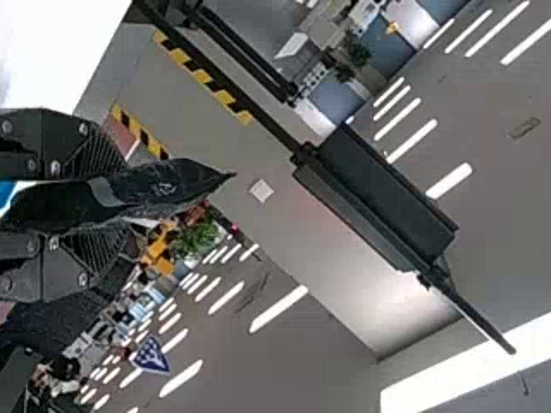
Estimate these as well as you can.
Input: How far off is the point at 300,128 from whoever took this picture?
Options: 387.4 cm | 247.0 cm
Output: 247.0 cm
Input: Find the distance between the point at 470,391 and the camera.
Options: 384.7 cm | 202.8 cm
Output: 202.8 cm
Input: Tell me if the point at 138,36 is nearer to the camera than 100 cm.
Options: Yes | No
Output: No
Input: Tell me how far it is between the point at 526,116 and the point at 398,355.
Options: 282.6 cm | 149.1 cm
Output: 282.6 cm
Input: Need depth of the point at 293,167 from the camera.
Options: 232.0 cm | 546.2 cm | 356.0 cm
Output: 232.0 cm
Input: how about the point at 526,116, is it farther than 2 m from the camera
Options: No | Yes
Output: Yes
